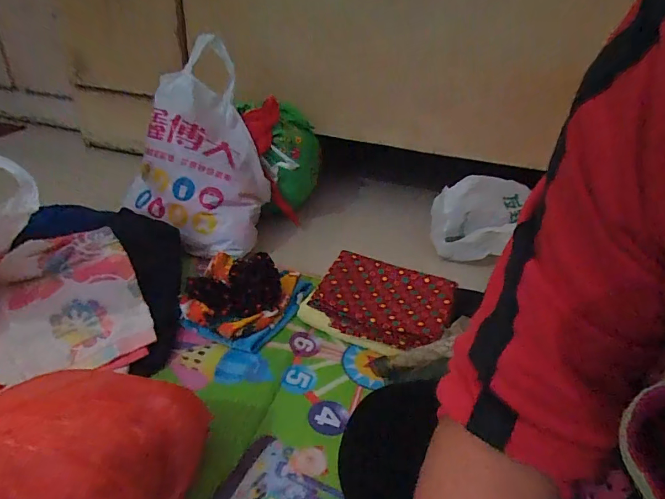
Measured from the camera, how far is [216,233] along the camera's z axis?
2.771 feet

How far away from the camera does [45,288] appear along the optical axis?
594 millimetres

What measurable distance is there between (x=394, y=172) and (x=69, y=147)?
1.013 meters

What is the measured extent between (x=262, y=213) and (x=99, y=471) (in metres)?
0.651

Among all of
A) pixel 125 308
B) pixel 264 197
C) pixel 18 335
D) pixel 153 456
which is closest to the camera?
pixel 153 456

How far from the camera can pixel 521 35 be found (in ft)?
2.282

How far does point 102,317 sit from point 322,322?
34.1 cm

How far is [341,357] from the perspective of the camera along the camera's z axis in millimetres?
685

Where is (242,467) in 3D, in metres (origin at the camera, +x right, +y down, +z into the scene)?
(-0.112, 0.273, 0.509)

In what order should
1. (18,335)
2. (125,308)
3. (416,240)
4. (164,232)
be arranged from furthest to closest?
(416,240) → (164,232) → (125,308) → (18,335)

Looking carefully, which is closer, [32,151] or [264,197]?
[264,197]

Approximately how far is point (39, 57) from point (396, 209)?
114.0cm

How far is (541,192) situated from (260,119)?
29.51 inches

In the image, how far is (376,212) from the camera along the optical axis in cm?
130.9

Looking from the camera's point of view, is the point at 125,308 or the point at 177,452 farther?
the point at 125,308

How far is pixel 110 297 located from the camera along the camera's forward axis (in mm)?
626

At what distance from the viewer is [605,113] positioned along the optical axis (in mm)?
174

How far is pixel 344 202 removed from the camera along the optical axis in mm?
1249

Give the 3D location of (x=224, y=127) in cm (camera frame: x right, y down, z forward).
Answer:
(-23.1, -26.2, 87.2)

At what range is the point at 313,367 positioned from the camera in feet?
2.157

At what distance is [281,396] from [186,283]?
24.5cm

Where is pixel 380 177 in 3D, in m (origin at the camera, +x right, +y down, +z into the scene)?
(0.142, -0.215, 1.212)

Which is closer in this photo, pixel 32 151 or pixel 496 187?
pixel 496 187
